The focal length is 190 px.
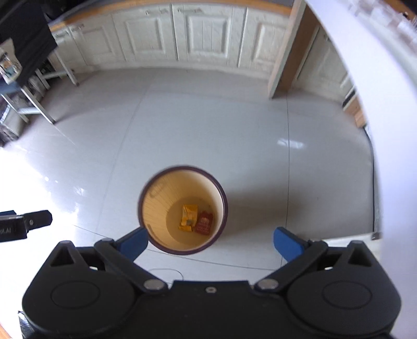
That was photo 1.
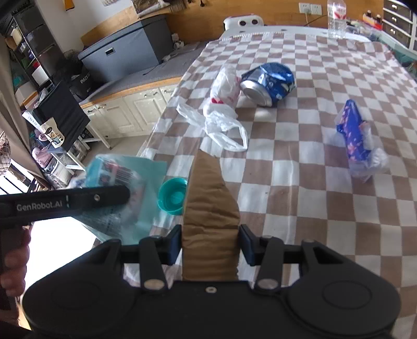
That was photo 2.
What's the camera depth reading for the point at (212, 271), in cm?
The image puts the point at (212, 271) at a depth of 10.9 centimetres.
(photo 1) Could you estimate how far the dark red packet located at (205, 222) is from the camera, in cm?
The range from the camera to the dark red packet located at (205, 222) is 69.5 centimetres.
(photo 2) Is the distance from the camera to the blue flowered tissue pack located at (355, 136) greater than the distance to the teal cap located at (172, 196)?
No
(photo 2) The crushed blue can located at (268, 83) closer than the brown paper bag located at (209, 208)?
No
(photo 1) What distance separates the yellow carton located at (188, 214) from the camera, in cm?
In camera coordinates, the yellow carton located at (188, 214) has a depth of 70.6 centimetres.
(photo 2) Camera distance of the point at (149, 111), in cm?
Along the camera's viewing axis, the point at (149, 111) is 130.2 centimetres out.
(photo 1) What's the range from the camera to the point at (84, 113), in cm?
In camera coordinates, the point at (84, 113) has a depth of 88.9 centimetres.
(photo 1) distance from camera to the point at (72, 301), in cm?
The point at (72, 301) appears at a camera distance of 3.9 centimetres.
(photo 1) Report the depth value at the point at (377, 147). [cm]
The point at (377, 147) appears at a camera distance of 16.1 centimetres.
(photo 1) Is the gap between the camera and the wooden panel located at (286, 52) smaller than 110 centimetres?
Yes
